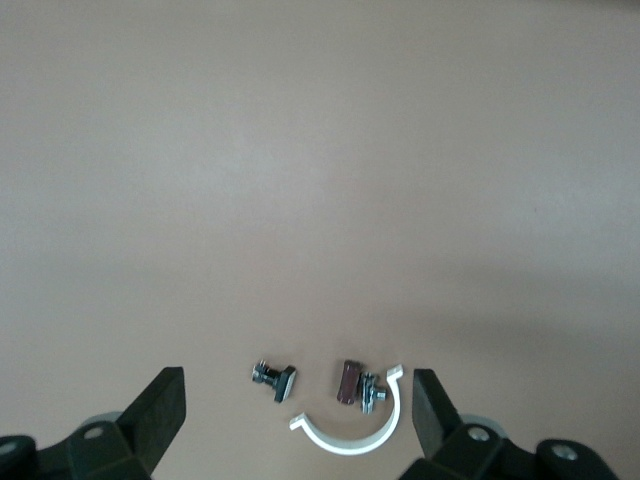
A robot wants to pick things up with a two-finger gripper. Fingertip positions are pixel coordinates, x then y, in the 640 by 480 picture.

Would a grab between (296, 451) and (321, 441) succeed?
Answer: No

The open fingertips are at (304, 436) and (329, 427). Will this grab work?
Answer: Yes

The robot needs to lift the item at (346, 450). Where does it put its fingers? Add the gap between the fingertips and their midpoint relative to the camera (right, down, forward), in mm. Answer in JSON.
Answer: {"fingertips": [[350, 429], [359, 460]], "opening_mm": 53, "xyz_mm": [51, 319, 613]}

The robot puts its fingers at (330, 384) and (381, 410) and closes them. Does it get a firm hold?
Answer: Yes

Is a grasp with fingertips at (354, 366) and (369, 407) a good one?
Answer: No

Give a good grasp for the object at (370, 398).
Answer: [[343, 407], [372, 363]]

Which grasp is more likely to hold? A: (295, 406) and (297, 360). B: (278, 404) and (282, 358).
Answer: B

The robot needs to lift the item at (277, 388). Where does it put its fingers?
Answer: [[247, 379], [301, 378]]

